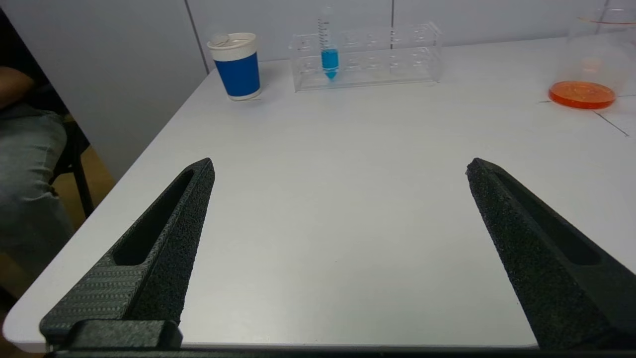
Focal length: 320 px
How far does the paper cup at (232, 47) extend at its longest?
Approximately 12 centimetres
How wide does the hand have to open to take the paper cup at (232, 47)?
Approximately 6 centimetres
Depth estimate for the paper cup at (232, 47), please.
Approximately 49 centimetres
